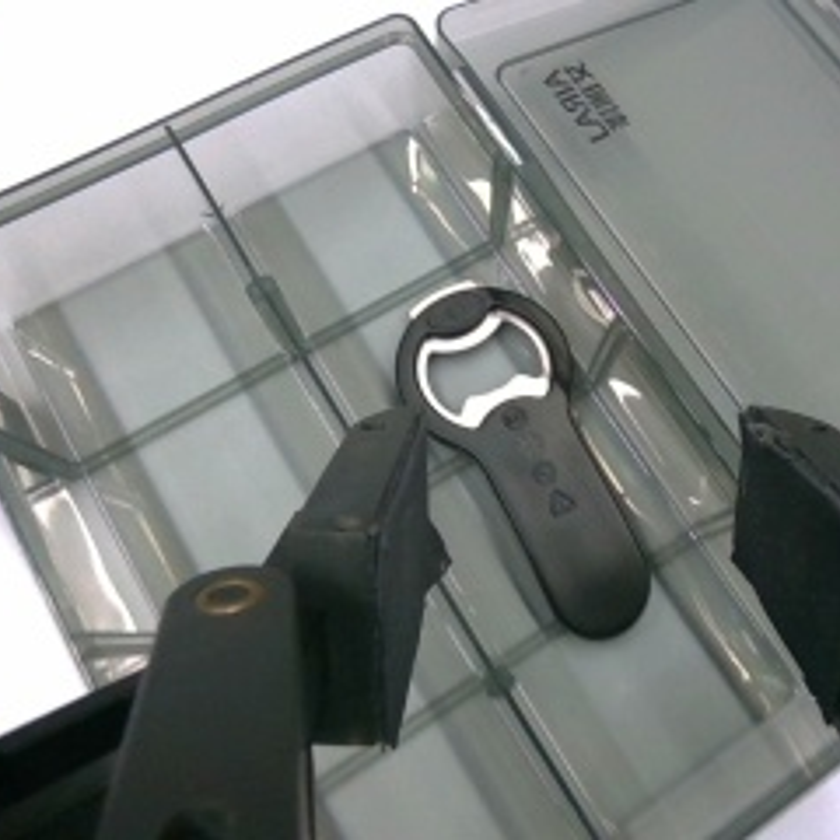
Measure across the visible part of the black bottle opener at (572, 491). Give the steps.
True size ~ 9.3 cm
Opposite edges: (436, 300), (647, 596)
Size in pixels = sqrt((647 - 436)**2 + (596 - 300)**2) = 364 px
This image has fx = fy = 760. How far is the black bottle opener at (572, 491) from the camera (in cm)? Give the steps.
Distance from the camera = focal length * true size / size in pixels = 760 * 9.3 / 364 = 19.4 cm
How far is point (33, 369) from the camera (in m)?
0.197
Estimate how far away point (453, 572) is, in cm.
19.0
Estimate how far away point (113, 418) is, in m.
0.195
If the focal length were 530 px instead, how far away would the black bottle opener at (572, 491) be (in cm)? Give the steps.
Distance from the camera = focal length * true size / size in pixels = 530 * 9.3 / 364 = 13.5 cm
